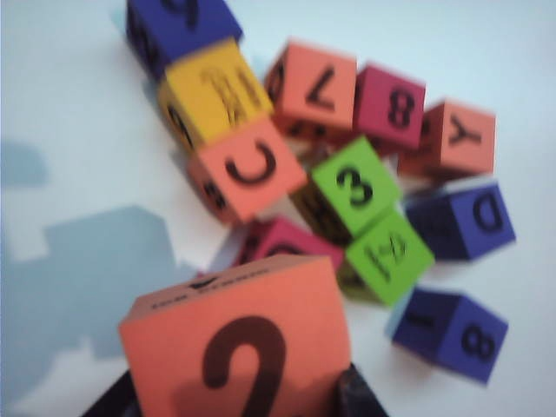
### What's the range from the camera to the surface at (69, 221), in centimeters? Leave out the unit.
23.9

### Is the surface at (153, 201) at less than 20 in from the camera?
Yep.

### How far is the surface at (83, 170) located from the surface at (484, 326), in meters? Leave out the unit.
0.286

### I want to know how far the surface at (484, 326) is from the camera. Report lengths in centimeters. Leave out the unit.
27.8

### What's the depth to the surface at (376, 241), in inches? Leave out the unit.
10.1

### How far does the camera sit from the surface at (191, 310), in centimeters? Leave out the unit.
8.6

